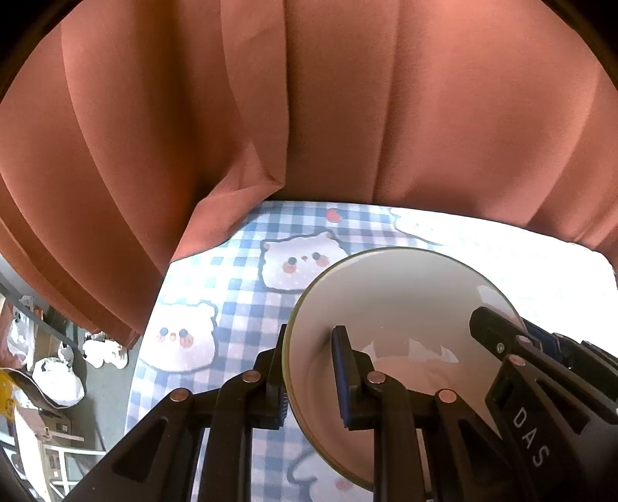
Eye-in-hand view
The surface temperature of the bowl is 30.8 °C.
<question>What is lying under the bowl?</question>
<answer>A checked cloth with cartoon bears</answer>
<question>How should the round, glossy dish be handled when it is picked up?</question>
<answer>Grip it gently but firmly by the rim and keep it from knocking against anything, since it could chip or break.</answer>
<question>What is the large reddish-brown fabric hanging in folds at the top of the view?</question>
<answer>A curtain</answer>
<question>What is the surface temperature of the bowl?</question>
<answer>30.8 °C</answer>
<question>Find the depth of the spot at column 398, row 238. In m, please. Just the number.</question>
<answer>0.288</answer>
